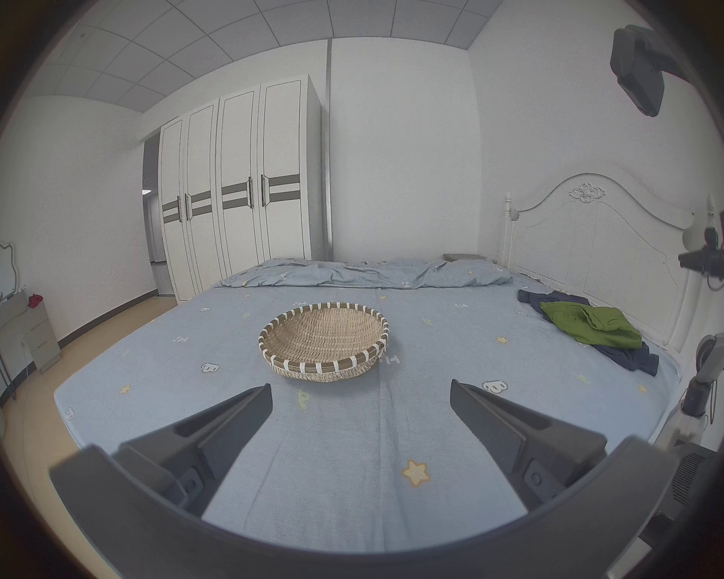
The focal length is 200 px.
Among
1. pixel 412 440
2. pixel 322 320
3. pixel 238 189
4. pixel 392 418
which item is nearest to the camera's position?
pixel 412 440

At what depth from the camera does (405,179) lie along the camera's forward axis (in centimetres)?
170.5

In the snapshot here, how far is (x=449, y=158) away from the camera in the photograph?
5.305 feet

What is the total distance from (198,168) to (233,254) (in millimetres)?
842

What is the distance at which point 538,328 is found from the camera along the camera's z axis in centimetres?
49.3

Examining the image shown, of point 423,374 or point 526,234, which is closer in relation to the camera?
point 423,374

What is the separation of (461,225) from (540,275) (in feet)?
3.389

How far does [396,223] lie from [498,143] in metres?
1.222

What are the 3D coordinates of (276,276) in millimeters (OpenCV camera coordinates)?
(-437, -68, 957)

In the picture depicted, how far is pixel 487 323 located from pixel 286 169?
1515 millimetres

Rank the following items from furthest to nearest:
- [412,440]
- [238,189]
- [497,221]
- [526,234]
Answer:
[497,221]
[238,189]
[526,234]
[412,440]

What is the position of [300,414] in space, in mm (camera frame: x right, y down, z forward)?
(-101, 203, 280)

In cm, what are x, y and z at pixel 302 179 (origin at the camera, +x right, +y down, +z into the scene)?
(-42.1, -78.9, 125.0)

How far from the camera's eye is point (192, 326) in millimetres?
534

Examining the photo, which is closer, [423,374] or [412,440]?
[412,440]

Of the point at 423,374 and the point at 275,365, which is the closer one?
the point at 275,365

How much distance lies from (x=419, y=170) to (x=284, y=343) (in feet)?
6.309

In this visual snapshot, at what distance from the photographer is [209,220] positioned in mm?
1325

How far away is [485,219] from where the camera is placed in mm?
1695

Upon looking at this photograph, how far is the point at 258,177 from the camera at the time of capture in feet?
4.042

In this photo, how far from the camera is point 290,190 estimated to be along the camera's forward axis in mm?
1273

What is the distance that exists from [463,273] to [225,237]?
5.669 feet

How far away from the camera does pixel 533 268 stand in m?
1.045
